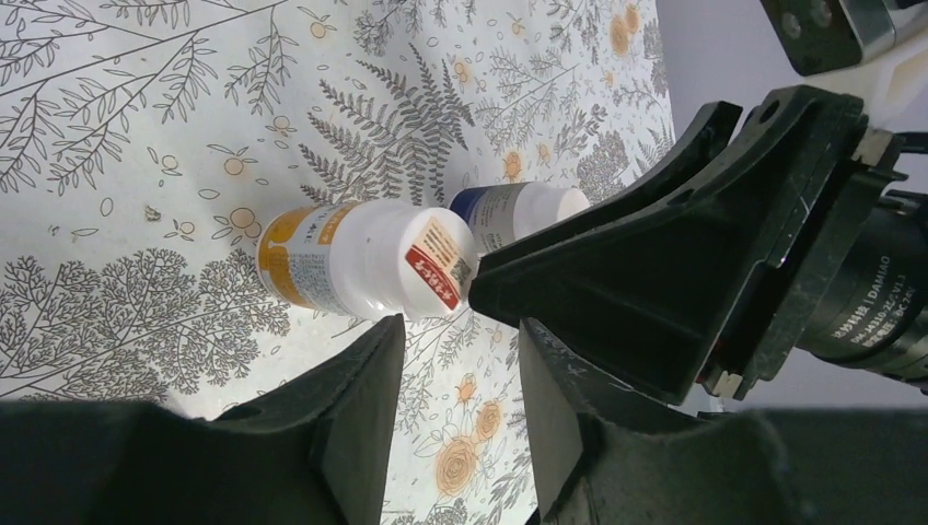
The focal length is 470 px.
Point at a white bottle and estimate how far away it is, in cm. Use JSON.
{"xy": [372, 259], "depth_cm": 16.2}
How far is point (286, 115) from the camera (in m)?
0.237
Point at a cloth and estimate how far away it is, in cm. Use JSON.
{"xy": [201, 114], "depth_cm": 20.9}
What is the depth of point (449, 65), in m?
0.316
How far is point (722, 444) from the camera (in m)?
0.040
